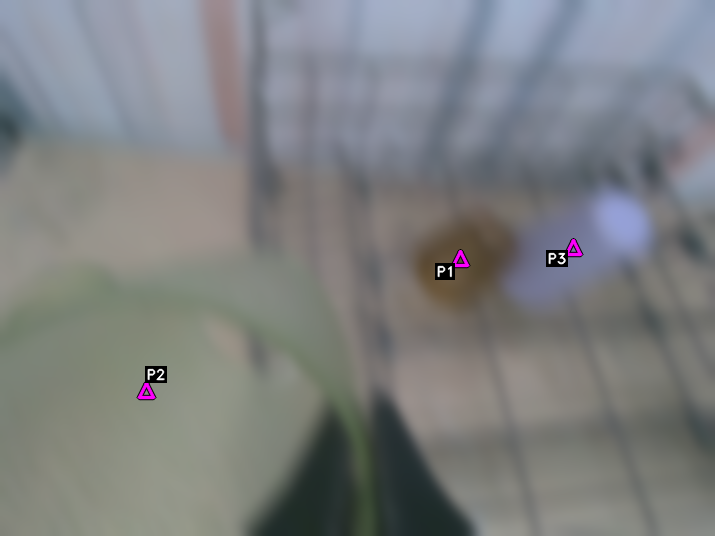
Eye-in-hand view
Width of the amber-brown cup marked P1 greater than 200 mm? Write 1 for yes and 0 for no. 0
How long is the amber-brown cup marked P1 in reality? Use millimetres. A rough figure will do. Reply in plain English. Around 97 mm long.
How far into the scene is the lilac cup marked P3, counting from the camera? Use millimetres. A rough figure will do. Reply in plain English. Estimated at 372 mm.
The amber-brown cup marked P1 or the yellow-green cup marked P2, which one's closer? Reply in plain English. The yellow-green cup is in front.
